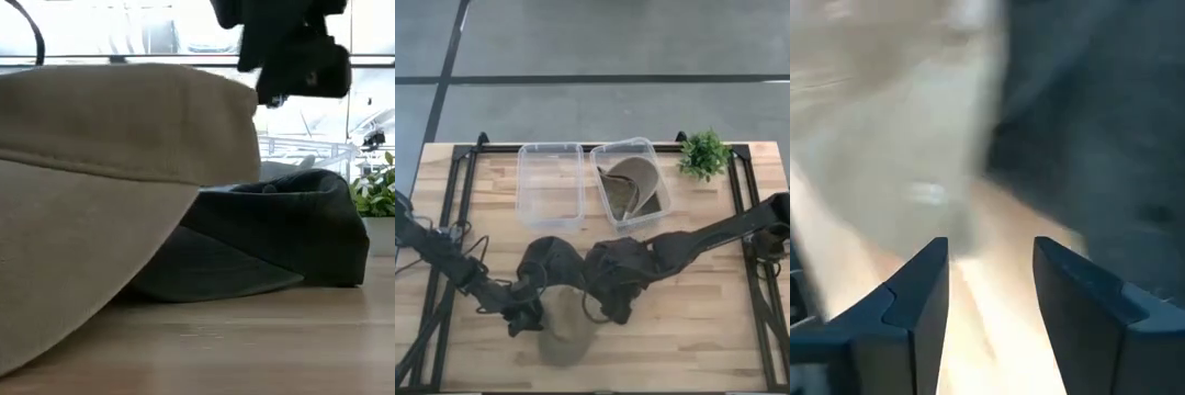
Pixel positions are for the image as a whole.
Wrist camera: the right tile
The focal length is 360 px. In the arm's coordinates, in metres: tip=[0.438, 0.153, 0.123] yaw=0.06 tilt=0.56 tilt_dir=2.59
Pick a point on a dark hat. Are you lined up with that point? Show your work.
Dark hat: at (1163, 131)
Going straight down, the gripper lands at: (1075, 219)
Offset right in the picture ≈ 0.047 m
Offset up in the picture ≈ 0.052 m
Picture right, in the arm's axes = (cos(yaw), sin(yaw)) = (cos(0.06), sin(0.06)) = (0.998, 0.060)
Picture up, in the arm's axes = (-sin(yaw), cos(yaw)) = (-0.060, 0.998)
Move = offset right × picture right + offset up × picture up = 0.047 × (0.998, 0.060) + 0.052 × (-0.060, 0.998) = (0.044, 0.055) m
New position = tip + move = (0.438, 0.153) + (0.044, 0.055) = (0.482, 0.208) m
Length of the move = √(0.044² + 0.055²) = 0.070 m
Lined up (within 0.02 m)? 0.070 ≥ 0.02, so no
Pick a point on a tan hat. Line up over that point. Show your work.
Tan hat: at (857, 131)
Going straight down, the gripper lands at: (1075, 219)
Offset right in the picture ≈ -0.168 m
Offset up in the picture ≈ 0.062 m
Picture right, in the arm's axes = (cos(yaw), sin(yaw)) = (cos(0.06), sin(0.06)) = (0.998, 0.060)
Picture up, in the arm's axes = (-sin(yaw), cos(yaw)) = (-0.060, 0.998)
Move = offset right × picture right + offset up × picture up = -0.168 × (0.998, 0.060) + 0.062 × (-0.060, 0.998) = (-0.171, 0.052) m
New position = tip + move = (0.438, 0.153) + (-0.171, 0.052) = (0.267, 0.205) m
Length of the move = √((-0.171)² + 0.052²) = 0.179 m
Lined up before moving (within 0.02 m)? 0.179 ≥ 0.02, so no
